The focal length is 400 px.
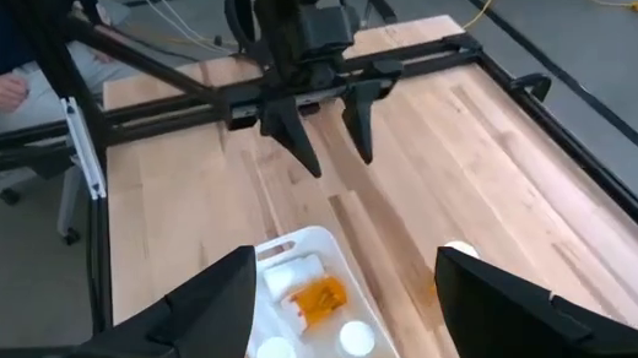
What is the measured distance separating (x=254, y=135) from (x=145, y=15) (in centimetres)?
249.4

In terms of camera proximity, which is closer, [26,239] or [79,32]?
[79,32]

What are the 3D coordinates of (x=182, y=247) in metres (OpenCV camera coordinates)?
(-0.193, 0.096, 0.553)

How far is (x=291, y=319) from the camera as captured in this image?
1.588ft

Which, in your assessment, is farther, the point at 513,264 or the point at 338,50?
the point at 513,264

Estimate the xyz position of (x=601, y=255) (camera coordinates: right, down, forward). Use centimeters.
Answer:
(39.0, 10.6, 54.5)

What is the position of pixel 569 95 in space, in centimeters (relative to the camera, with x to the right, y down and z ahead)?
(136.8, -45.8, 218.6)

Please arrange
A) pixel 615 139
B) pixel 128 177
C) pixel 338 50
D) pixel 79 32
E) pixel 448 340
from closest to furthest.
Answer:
1. pixel 338 50
2. pixel 448 340
3. pixel 79 32
4. pixel 128 177
5. pixel 615 139

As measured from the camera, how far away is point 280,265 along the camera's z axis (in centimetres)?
52.5

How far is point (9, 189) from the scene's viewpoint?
5.607ft

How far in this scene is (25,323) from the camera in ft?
4.448

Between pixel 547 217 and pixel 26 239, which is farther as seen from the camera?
pixel 26 239

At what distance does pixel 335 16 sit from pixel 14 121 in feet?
3.582

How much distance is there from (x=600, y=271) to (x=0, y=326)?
175.5 centimetres

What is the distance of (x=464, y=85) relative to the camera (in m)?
0.787

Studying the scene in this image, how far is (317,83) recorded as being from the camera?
39.0 centimetres

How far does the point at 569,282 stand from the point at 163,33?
8.701 feet

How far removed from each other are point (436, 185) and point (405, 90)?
237 mm

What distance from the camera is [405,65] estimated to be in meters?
0.805

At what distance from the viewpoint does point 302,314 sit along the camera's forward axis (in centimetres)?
47.4

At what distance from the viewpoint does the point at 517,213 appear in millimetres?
590

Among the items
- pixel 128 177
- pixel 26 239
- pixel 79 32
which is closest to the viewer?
pixel 79 32

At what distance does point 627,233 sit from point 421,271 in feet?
1.019
